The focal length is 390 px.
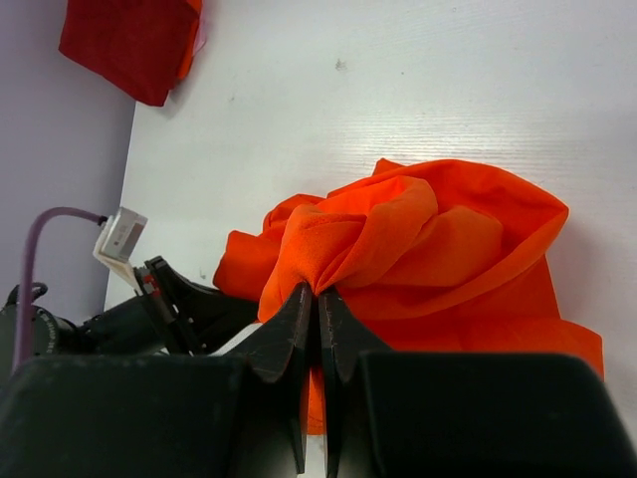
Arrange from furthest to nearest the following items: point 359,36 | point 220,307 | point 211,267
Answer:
point 211,267, point 359,36, point 220,307

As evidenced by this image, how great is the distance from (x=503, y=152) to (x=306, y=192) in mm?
229

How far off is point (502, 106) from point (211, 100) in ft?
1.438

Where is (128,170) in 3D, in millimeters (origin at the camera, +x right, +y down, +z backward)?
(-360, -129, -755)

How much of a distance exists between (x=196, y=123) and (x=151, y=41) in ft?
0.451

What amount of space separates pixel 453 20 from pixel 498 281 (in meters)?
0.305

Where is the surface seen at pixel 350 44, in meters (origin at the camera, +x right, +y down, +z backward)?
(0.044, -0.235, -0.475)

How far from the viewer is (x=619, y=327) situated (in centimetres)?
30.0

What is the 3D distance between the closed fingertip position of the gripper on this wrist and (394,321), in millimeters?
58

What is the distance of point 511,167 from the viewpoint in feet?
1.172

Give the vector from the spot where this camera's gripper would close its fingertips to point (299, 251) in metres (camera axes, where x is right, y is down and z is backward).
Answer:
(-0.006, -0.015, -0.004)

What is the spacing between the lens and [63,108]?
0.695 meters

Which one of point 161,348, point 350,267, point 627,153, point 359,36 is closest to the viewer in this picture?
point 350,267

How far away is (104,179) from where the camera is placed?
0.768 metres

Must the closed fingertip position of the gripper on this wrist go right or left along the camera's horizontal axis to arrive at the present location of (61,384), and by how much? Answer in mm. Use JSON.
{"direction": "left", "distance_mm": 21}

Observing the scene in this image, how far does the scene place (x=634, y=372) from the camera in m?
0.293

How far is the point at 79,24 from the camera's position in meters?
0.598

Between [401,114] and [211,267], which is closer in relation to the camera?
[401,114]

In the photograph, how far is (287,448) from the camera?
6.6 centimetres

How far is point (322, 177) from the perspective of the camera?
1.580 ft

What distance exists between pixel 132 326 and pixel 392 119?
1.098 ft

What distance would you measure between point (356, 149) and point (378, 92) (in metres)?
0.069

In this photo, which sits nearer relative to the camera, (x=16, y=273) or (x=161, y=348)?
(x=161, y=348)

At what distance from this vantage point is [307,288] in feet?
0.449

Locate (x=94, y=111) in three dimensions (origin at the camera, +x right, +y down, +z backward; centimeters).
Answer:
(-42.0, -24.0, -73.7)

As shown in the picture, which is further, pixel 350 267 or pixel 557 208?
pixel 557 208

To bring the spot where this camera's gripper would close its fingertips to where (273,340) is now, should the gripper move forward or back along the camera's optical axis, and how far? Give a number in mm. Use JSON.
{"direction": "back", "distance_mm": 60}
